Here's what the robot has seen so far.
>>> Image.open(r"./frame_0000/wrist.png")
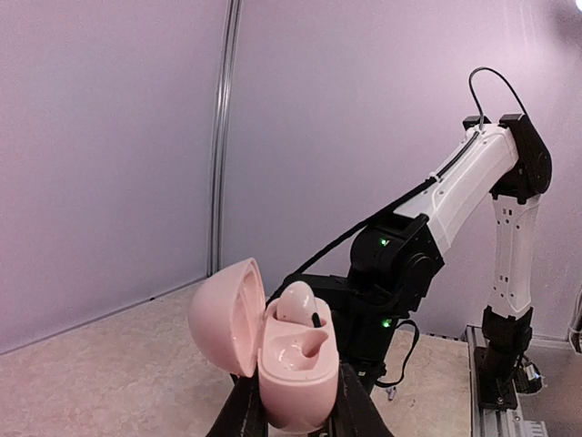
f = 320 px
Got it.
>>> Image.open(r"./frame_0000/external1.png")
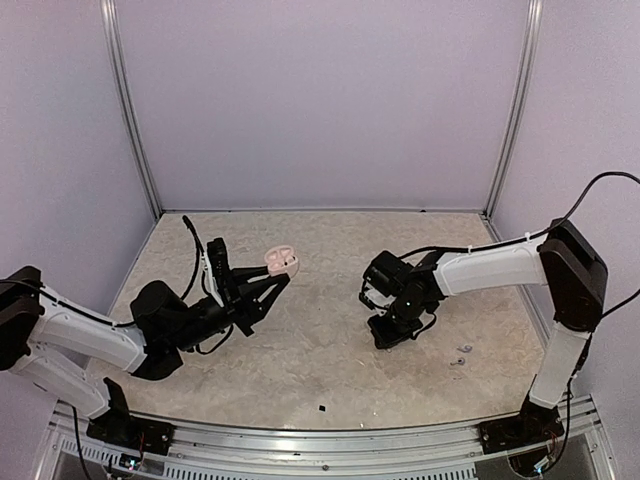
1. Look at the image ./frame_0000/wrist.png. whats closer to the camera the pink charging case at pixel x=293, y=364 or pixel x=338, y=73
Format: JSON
{"result": "pink charging case at pixel x=293, y=364"}
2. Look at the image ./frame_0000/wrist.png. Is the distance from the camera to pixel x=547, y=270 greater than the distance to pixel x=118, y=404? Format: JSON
{"result": true}
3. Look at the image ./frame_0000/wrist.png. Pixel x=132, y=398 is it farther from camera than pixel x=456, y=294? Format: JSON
{"result": false}
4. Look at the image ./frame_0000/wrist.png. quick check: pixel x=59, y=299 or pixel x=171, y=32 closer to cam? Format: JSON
{"result": "pixel x=59, y=299"}
